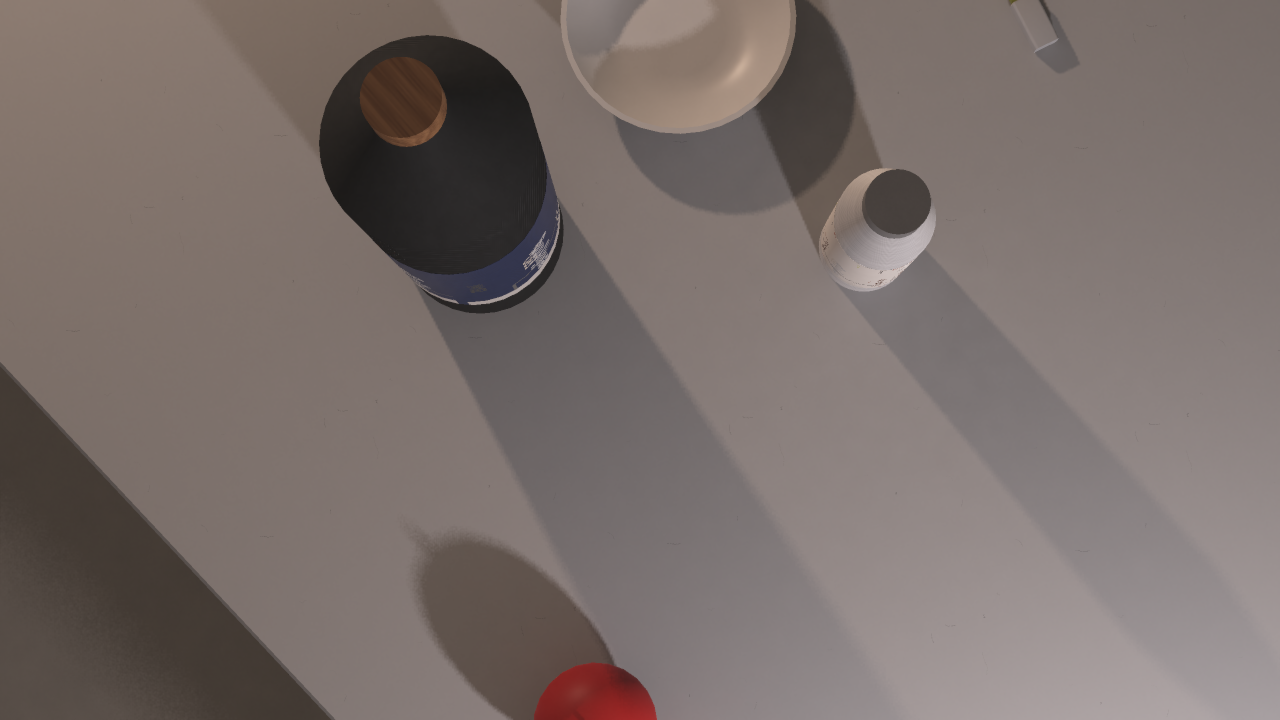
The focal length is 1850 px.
Hey, which is nearer the camera, the point at (412, 137) or the point at (942, 590)?
Answer: The point at (412, 137)
What's the distance from my viewpoint to the point at (1198, 403)?
Answer: About 97.3 cm
Need depth of the bottle located at (877, 229) from the camera.
Answer: About 84.6 cm
the depth at the point at (590, 671)?
Answer: About 92.2 cm
